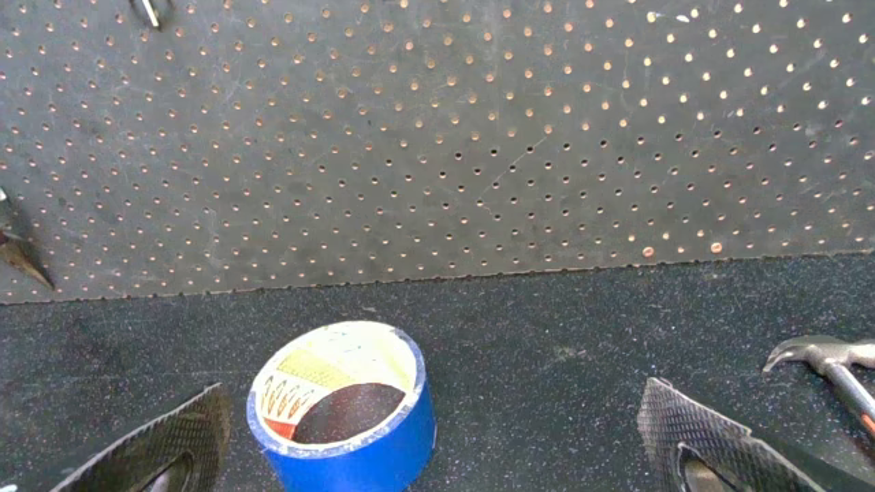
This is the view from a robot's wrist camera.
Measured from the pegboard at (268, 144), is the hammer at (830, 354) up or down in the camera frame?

down

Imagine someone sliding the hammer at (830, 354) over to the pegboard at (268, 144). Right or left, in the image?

left

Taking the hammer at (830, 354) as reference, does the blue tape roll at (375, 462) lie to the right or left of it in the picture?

left

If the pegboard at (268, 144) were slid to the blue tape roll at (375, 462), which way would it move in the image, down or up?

down

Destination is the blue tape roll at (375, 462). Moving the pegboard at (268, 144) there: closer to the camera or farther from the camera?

closer

